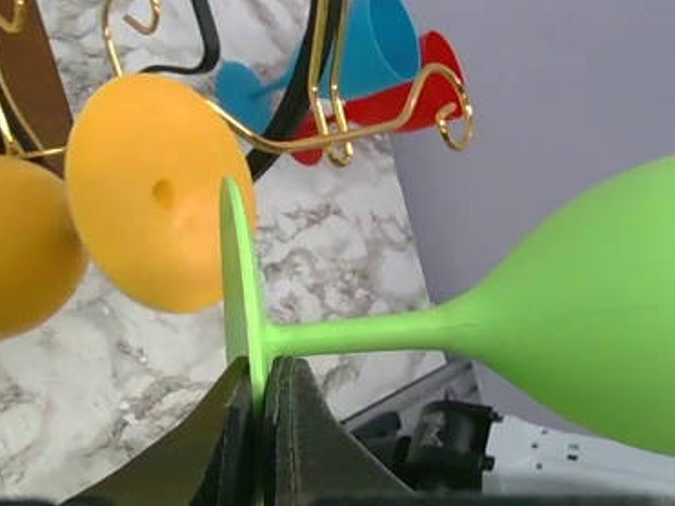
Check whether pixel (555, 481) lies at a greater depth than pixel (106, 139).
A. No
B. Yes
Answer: B.
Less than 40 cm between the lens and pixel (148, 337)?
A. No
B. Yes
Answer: A.
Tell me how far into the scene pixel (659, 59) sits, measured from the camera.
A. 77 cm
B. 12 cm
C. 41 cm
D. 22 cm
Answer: A.
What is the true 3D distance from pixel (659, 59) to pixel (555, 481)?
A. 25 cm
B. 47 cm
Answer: B.
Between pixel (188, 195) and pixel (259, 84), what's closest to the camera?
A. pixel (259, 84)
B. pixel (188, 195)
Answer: B.
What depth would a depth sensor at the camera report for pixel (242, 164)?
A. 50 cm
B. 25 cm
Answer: B.
